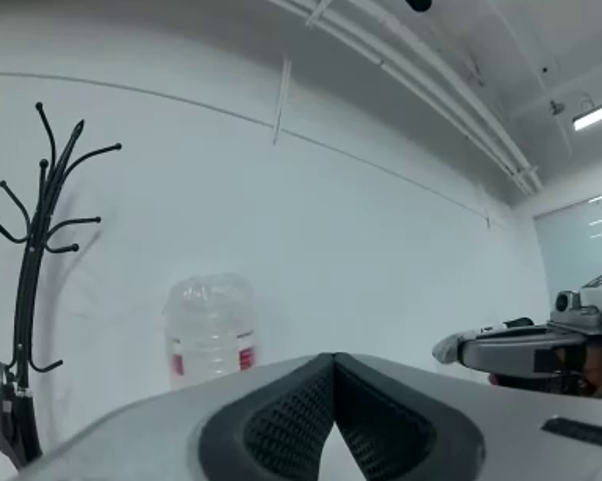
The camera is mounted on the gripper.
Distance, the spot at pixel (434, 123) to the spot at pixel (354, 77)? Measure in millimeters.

The distance is about 1100 mm.

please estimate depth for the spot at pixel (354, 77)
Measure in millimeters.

Looks like 1623 mm.

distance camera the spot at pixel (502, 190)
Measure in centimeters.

270.4 cm, roughly.

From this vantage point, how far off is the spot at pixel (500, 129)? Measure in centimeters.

The spot at pixel (500, 129) sits about 158.3 cm away.

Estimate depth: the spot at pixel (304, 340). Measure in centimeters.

It's about 95.7 cm away.

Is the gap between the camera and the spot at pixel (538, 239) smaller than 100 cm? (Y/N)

N

